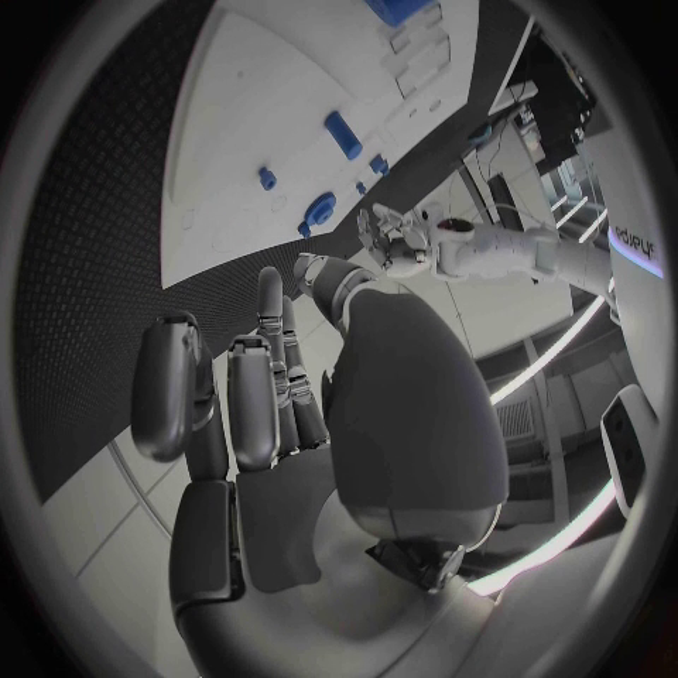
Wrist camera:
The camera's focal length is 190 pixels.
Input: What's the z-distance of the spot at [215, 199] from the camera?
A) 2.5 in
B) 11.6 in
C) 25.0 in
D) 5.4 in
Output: D
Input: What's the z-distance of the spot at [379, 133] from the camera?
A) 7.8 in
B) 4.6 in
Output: A
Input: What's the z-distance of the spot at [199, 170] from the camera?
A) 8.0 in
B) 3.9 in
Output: B
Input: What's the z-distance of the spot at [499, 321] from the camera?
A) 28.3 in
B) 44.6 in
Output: B
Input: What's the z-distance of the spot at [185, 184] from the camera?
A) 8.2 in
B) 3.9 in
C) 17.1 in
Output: B
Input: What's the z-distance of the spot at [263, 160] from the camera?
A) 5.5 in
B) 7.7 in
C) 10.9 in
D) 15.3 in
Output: A
